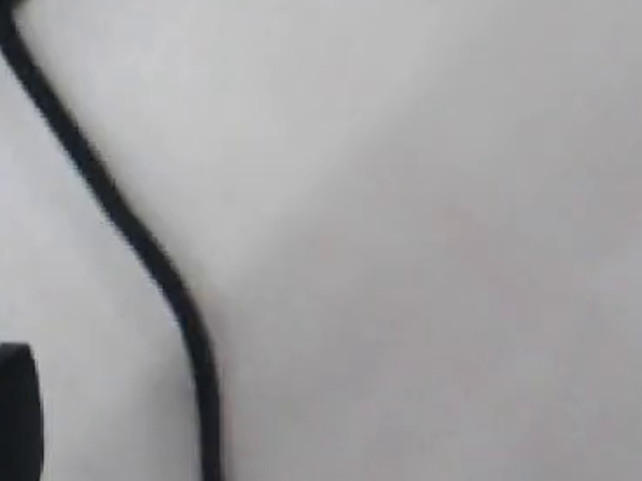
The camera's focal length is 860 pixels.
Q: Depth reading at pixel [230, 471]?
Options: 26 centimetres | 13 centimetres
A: 26 centimetres
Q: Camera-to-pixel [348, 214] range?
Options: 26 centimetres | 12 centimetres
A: 26 centimetres
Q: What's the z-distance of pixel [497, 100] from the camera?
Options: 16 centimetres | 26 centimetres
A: 26 centimetres
